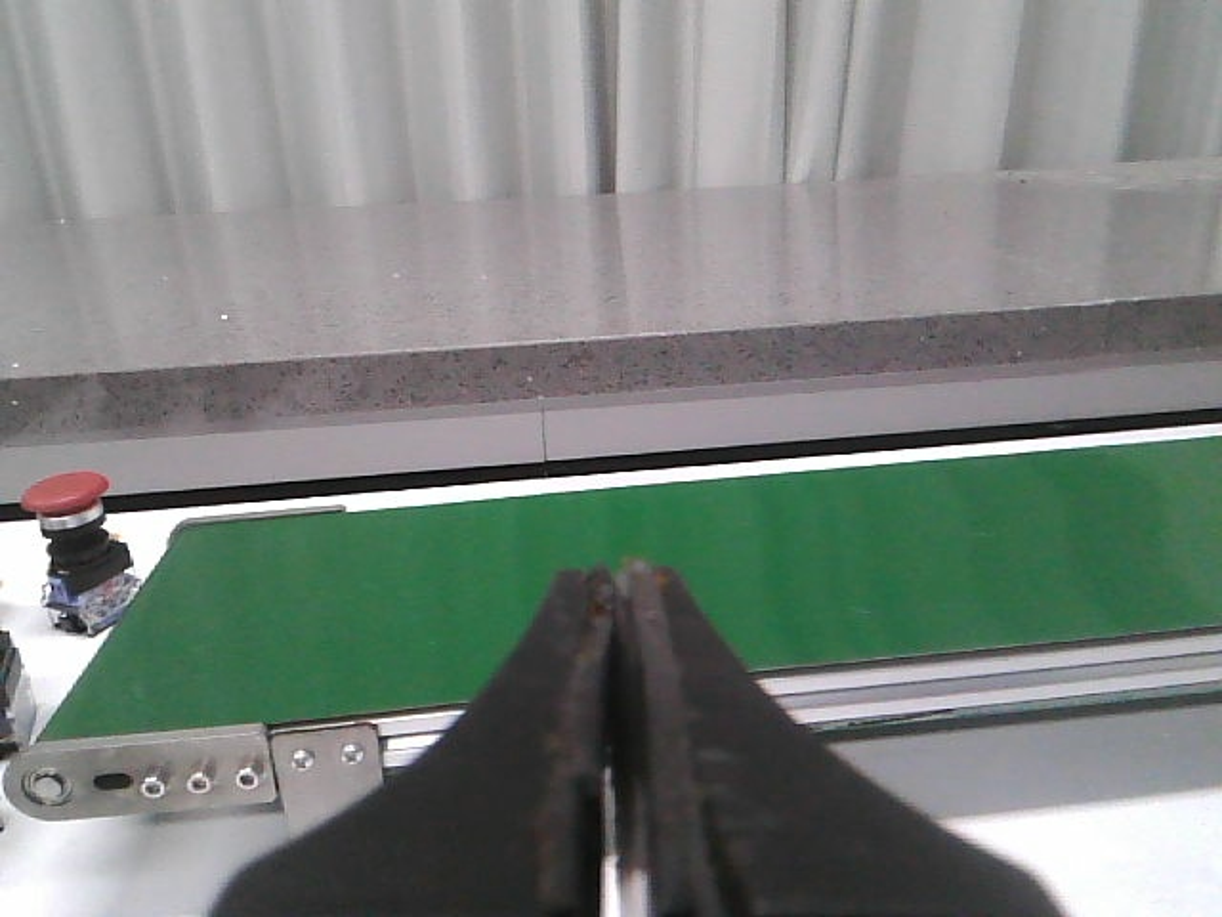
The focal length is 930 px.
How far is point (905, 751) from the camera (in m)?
0.37
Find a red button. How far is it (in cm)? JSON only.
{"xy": [62, 495], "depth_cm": 46.5}
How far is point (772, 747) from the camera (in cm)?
7.6
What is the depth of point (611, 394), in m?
0.61
